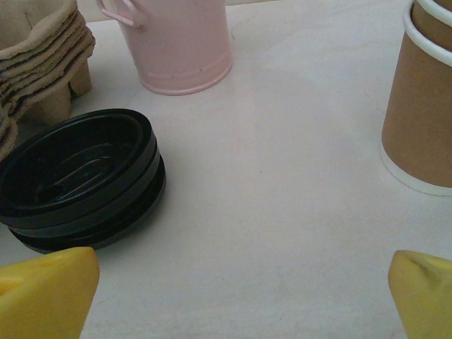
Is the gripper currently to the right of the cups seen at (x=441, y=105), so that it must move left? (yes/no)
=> no
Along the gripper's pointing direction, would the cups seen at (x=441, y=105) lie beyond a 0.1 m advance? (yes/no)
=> no
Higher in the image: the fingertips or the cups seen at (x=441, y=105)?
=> the cups seen at (x=441, y=105)
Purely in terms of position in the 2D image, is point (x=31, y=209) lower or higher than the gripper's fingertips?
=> higher
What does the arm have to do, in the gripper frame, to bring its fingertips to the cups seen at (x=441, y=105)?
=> 0.089 m right, 0.034 m up and 0.061 m forward
